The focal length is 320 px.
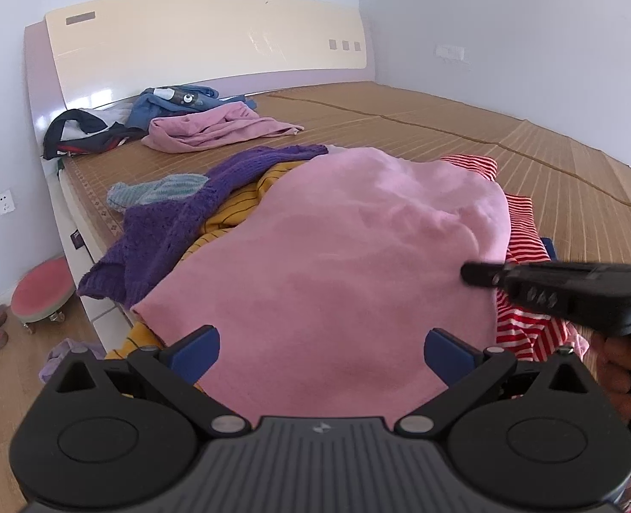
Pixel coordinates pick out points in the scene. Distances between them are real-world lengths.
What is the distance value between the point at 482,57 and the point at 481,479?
6.439 feet

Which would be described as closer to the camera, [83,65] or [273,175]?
[273,175]

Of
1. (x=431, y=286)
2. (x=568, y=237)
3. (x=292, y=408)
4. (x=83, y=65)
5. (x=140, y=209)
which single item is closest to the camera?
(x=292, y=408)

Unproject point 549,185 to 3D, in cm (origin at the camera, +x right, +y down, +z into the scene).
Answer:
(52.8, -16.0, 56.5)

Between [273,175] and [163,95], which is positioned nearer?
[273,175]

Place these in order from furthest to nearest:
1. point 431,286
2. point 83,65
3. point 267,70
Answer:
point 267,70 → point 83,65 → point 431,286

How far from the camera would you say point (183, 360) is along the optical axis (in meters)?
0.102

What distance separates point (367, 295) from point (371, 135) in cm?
64.1

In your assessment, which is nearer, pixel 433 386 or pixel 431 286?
pixel 433 386

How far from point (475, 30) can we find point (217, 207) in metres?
1.832

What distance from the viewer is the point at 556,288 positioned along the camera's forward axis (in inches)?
4.70

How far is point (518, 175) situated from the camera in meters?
0.588

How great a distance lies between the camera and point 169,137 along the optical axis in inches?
24.63

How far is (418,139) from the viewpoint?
2.485 feet

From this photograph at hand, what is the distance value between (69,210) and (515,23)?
2.028m

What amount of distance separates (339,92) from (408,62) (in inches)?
27.70

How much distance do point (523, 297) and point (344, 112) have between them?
0.985 metres

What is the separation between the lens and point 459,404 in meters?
0.064

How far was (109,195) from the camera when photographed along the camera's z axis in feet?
1.412

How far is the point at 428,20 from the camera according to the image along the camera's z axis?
1420 millimetres

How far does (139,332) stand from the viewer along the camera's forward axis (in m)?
0.167

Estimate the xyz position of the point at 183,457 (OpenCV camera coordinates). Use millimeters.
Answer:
(-25, 38, 48)

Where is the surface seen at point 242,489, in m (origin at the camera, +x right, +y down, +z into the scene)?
(-0.013, 0.039, 0.042)
